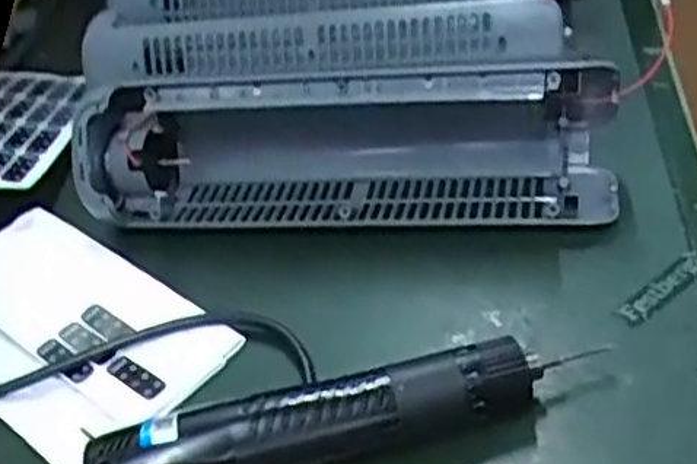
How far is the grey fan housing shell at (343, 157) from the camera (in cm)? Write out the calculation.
Opposite edges: (70, 150), (589, 143)
Actual size ≈ 30.7 cm
Apparent size = √((589 - 70)² + (150 - 143)²) = 519 px
Focal length ≈ 890 px
Depth = focal length × actual size / apparent size = 890 × 30.7 / 519 = 52.6 cm
